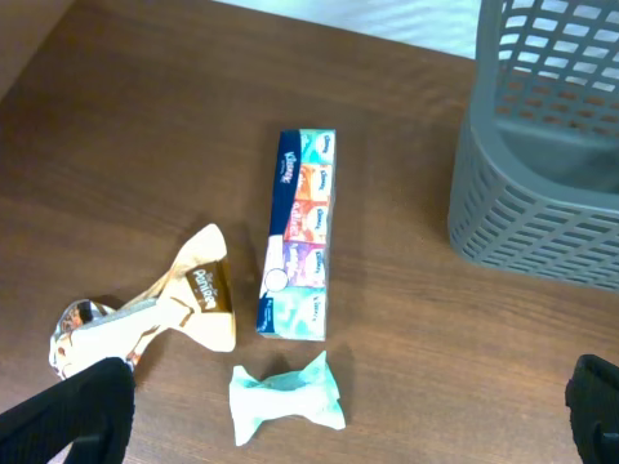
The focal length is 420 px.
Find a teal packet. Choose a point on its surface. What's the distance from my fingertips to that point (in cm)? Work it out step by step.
Where the fingertips would meet: pixel (364, 380), depth ≈ 9.5 cm
Teal packet: pixel (294, 393), depth ≈ 43.2 cm
Ahead = object depth - fingertip depth = 43.2 - 9.5 = 33.7 cm
Right of the fingertips ≈ -7.6 cm
Down from the fingertips ≈ 13.3 cm
Total distance = √(ahead² + right² + down²) = √(33.7² + (-7.6)² + 13.3²) = 37.0 cm
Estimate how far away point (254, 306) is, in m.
0.51
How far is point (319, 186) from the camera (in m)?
0.52
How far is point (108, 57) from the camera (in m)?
0.64
